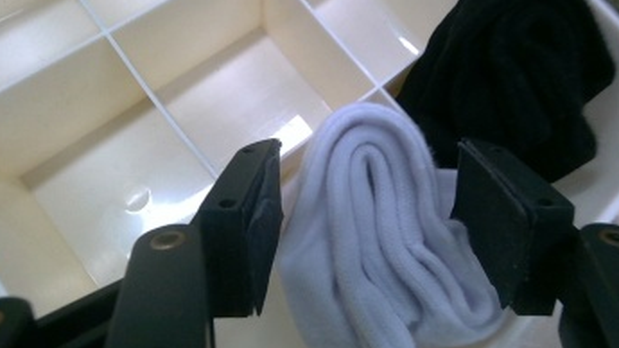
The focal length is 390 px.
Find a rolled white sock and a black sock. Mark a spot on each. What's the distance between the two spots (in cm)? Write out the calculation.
Rolled white sock: at (374, 232), depth: about 9.5 cm
Black sock: at (517, 70), depth: about 10.9 cm
Offset in the image plane: about 5.9 cm
Depth offset = 10.9 - 9.5 = 1.4 cm
Total distance = sqrt(offset in the image plane^2 + depth offset^2) = sqrt(5.9^2 + 1.4^2) = 6.1 cm
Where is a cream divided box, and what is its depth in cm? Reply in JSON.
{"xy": [174, 43], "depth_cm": 14.2}
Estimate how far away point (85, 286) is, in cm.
13.1
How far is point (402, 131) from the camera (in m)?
0.09
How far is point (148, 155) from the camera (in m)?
0.15
